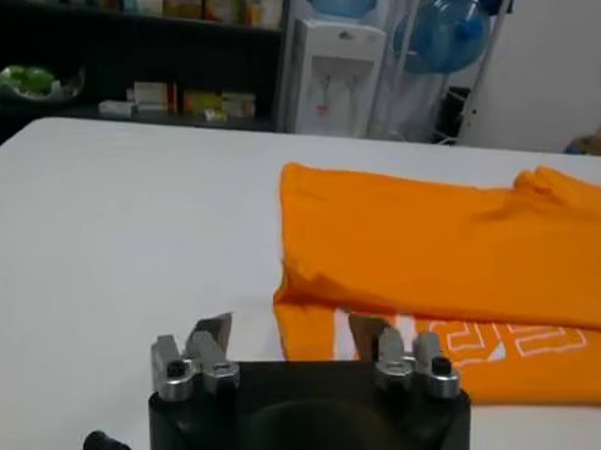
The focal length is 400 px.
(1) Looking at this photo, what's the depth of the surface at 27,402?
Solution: 19.9cm.
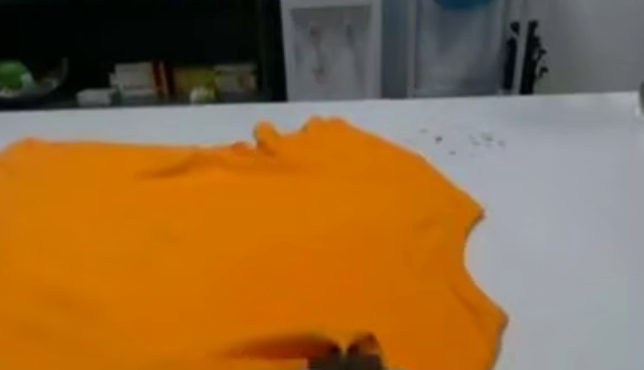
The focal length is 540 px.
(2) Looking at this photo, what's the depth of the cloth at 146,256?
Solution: 43.2cm.
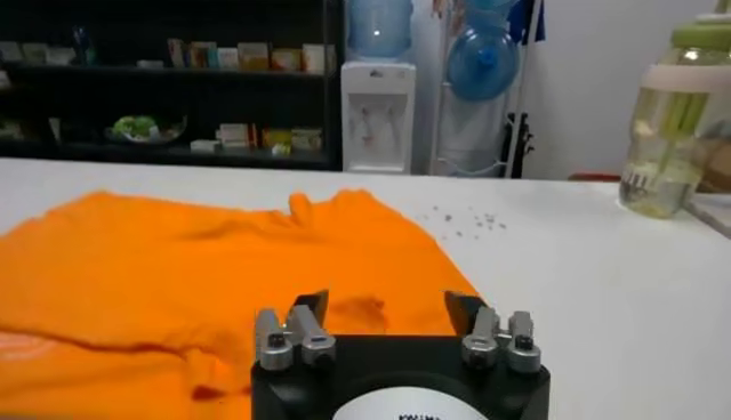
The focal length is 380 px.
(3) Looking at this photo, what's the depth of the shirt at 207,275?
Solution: 37.4cm.
